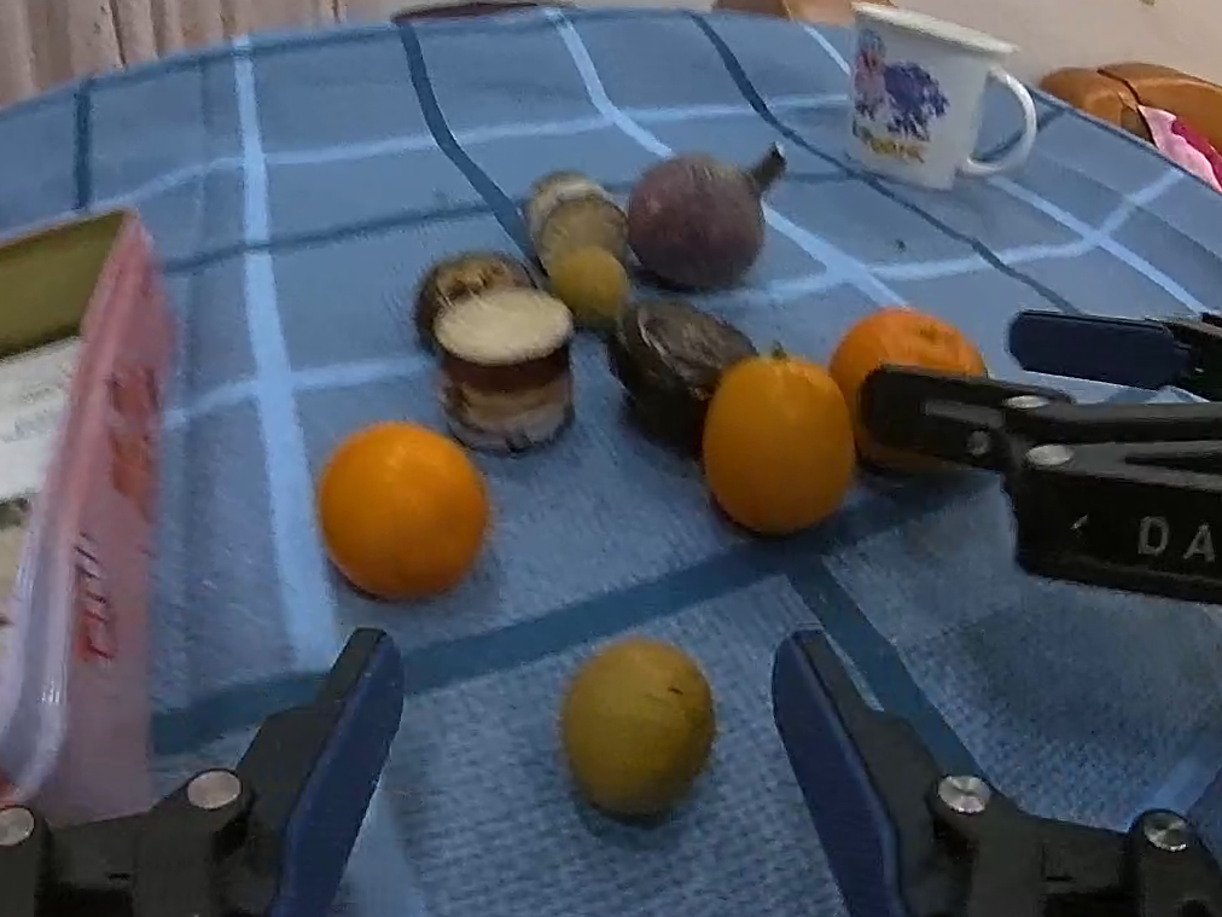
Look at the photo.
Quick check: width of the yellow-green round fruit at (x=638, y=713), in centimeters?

2.4 cm

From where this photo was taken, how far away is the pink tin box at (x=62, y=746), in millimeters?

82 mm

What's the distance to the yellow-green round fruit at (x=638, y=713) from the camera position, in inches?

4.3 in

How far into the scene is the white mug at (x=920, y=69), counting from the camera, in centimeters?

33.2 cm

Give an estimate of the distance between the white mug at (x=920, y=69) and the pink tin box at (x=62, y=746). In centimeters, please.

43.7 cm

